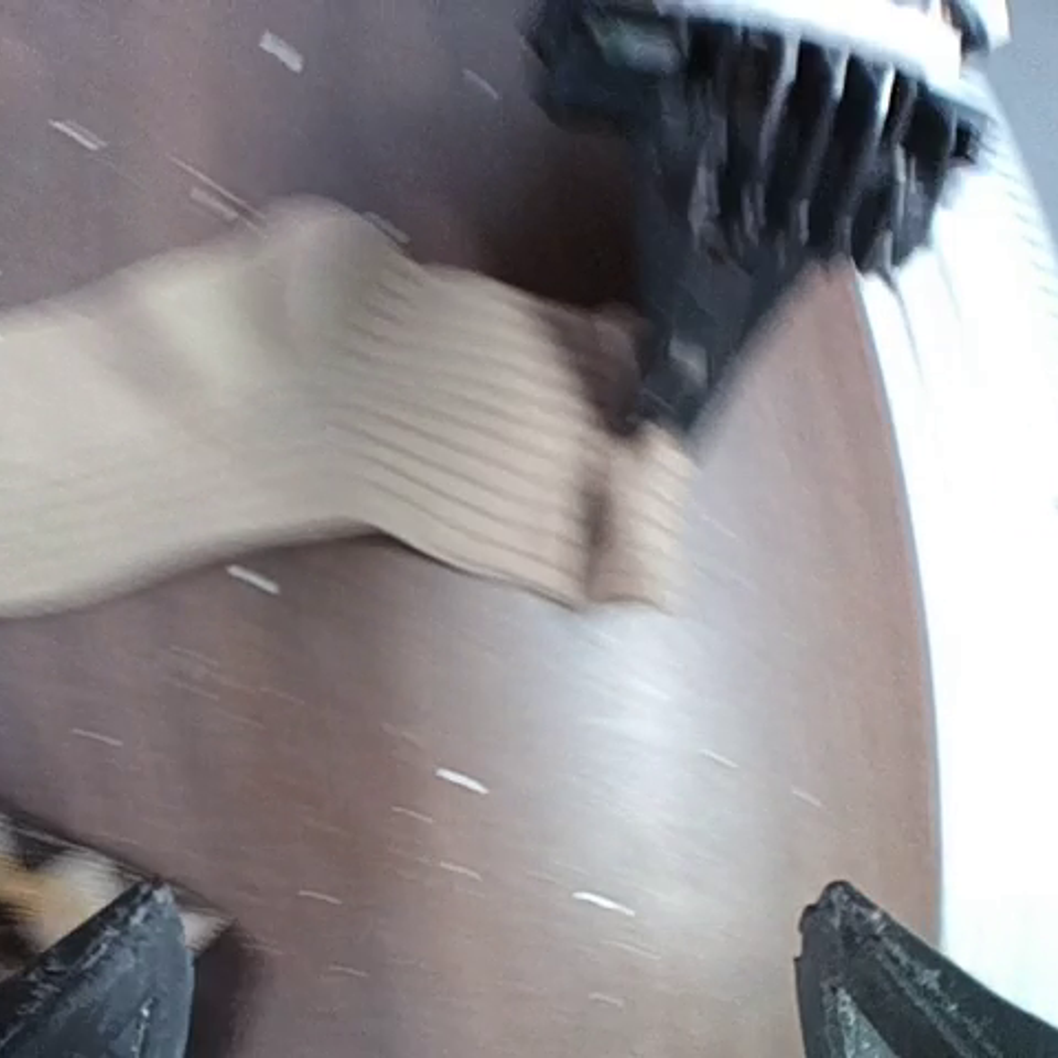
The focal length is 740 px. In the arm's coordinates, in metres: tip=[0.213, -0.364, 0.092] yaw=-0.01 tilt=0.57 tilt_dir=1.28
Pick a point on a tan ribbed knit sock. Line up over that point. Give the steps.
Tan ribbed knit sock: at (283, 384)
Where the gripper would land: (431, 804)
Error right in the picture ~ -0.040 m
Error up in the picture ~ 0.107 m
Picture right, in the arm's axes = (cos(yaw), sin(yaw)) = (cos(-0.01), sin(-0.01)) = (1.000, -0.010)
Picture up, in the arm's axes = (-sin(yaw), cos(yaw)) = (0.010, 1.000)
Move = error right * picture right + error up * picture up = -0.040 * (1.000, -0.010) + 0.107 * (0.010, 1.000) = (-0.039, 0.107) m
Target = tip + move = (0.213, -0.364) + (-0.039, 0.107) = (0.174, -0.257) m
Length of the move = sqrt((-0.039)**2 + 0.107**2) = 0.114 m
Lined up to begin with (within 0.02 m)? 0.114 >= 0.02, so no
